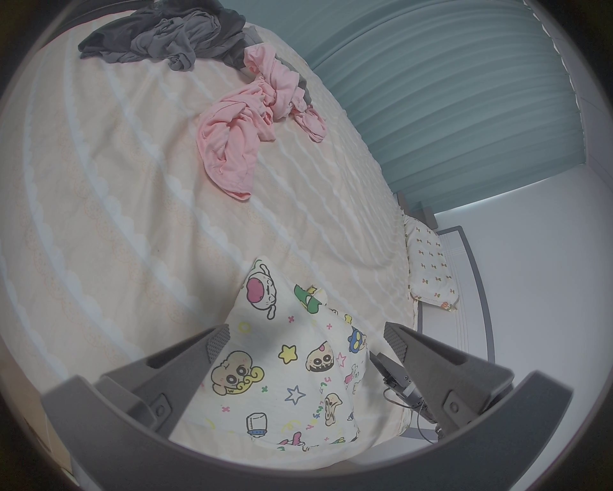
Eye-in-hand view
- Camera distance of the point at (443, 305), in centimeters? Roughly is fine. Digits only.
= 79
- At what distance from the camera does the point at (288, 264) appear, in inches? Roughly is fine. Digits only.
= 10
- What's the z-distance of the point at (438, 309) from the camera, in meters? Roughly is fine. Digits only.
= 0.84
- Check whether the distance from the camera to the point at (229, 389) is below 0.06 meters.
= no
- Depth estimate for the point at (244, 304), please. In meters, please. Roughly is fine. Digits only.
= 0.15
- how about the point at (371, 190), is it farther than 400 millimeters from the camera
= yes
